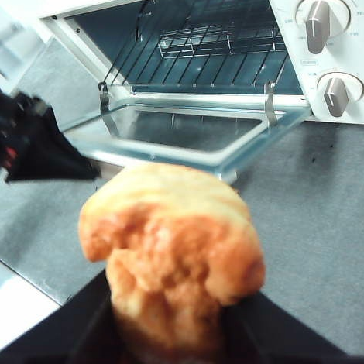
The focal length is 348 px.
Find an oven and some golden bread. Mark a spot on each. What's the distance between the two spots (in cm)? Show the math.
Oven: pixel (354, 70), depth: about 27.0 cm
Golden bread: pixel (171, 251), depth: about 7.8 cm
Difference in the image plane: about 17.3 cm
Depth difference = 27.0 - 7.8 = 19.2 cm
Distance = sqrt(difference in the image plane^2 + depth difference^2) = sqrt(17.3^2 + 19.2^2) = 25.8 cm
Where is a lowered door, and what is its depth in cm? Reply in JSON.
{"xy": [176, 139], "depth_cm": 48.2}
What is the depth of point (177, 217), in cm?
8.0
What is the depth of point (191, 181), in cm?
9.8
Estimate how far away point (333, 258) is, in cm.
30.5
